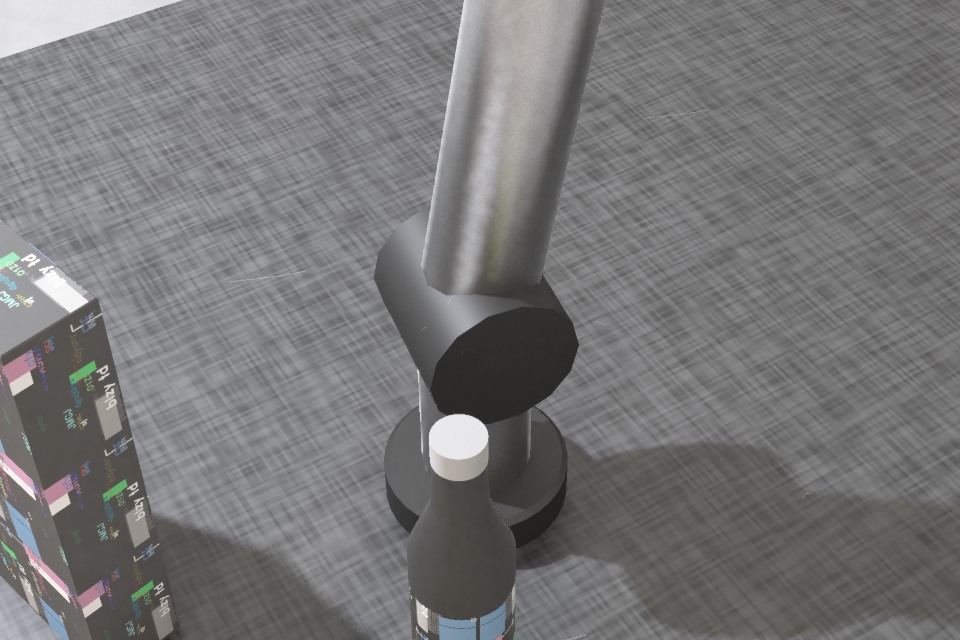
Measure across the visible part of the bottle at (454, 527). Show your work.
Physical size ≈ 5.0 cm
Edges: (414, 527), (508, 527)
Apparent size = 508 - 414 = 94 px
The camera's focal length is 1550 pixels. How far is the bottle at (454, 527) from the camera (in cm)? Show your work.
Distance = focal length × physical size / apparent size = 1550 × 5.0 / 94 = 82.4 cm
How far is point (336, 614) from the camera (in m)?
0.983
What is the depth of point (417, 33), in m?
1.435
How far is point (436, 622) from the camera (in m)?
0.852
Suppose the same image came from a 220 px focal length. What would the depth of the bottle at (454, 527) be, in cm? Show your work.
Distance = focal length × physical size / apparent size = 220 × 5.0 / 94 = 11.7 cm
